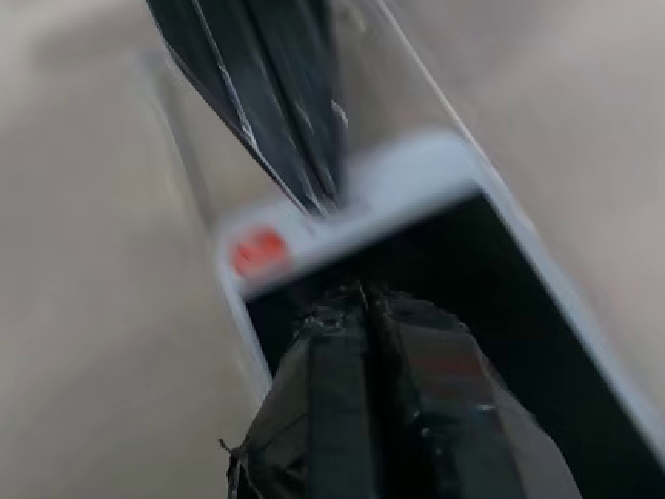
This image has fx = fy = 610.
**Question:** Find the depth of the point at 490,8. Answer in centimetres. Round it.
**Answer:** 14 centimetres, roughly.

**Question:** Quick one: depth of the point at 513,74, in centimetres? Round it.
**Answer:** It's 13 centimetres away.

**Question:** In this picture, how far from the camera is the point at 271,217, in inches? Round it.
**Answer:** I'd say 5 inches.

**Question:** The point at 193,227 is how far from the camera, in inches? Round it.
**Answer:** 5 inches.

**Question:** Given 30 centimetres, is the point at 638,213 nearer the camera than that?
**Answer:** yes

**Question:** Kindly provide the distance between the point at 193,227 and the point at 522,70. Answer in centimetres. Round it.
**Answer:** ~8 centimetres

